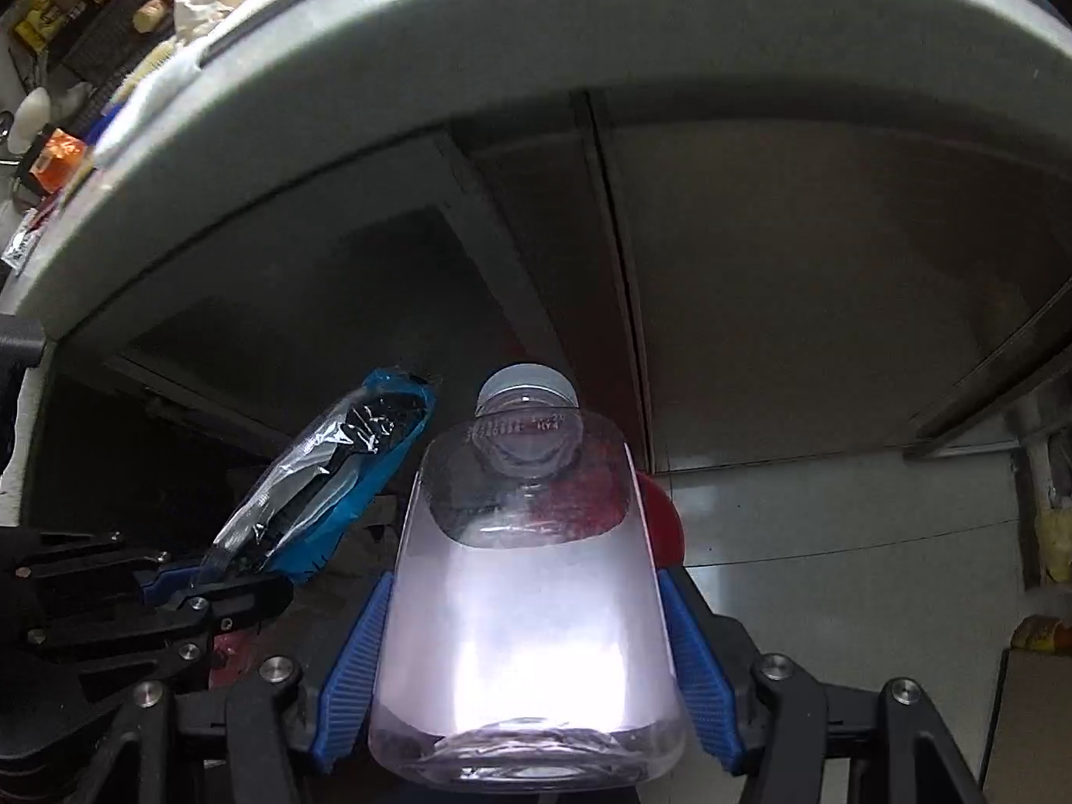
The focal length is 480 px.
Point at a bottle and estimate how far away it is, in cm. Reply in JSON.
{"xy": [525, 669], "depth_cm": 8.3}
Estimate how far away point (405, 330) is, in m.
0.268
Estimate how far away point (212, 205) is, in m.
0.130
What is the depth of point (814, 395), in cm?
40.2
